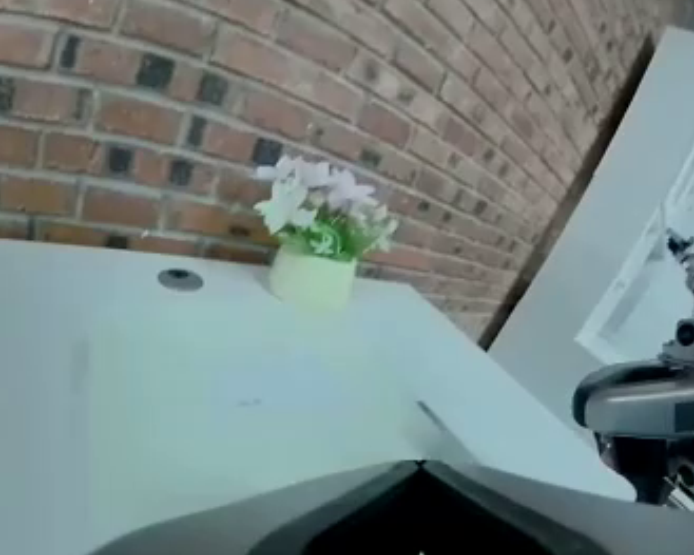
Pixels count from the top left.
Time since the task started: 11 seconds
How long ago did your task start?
The task started 11 seconds ago.
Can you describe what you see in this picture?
A pale pot of white and light purple flowers sits on a white table against a brick wall, with part of a gripper at the bottom and some dark and grey equipment on the right.
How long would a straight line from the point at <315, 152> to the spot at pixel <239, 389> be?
37.4cm
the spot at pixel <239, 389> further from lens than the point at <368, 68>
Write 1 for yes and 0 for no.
0
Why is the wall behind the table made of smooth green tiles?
The wall isn't green tile; it is made of reddish-brown brick.
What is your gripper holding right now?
My gripper doesn't appear to be holding anything.
